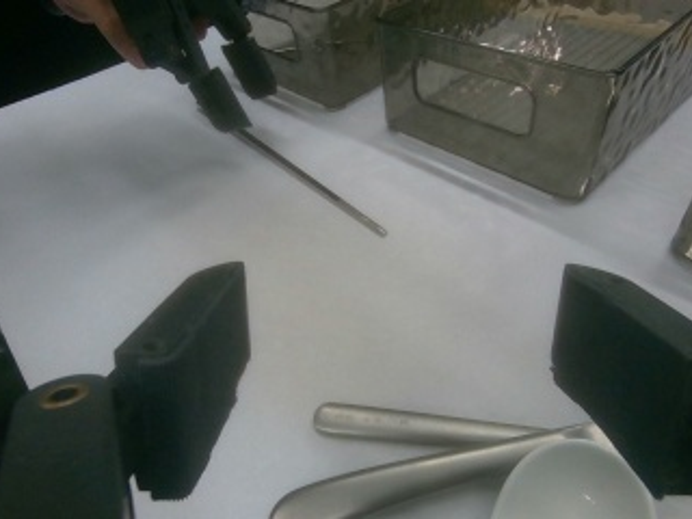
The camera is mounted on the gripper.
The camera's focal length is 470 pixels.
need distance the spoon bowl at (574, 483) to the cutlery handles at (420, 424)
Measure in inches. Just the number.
2.2
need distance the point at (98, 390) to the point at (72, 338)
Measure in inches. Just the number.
8.1
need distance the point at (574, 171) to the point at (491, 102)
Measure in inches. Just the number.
2.3
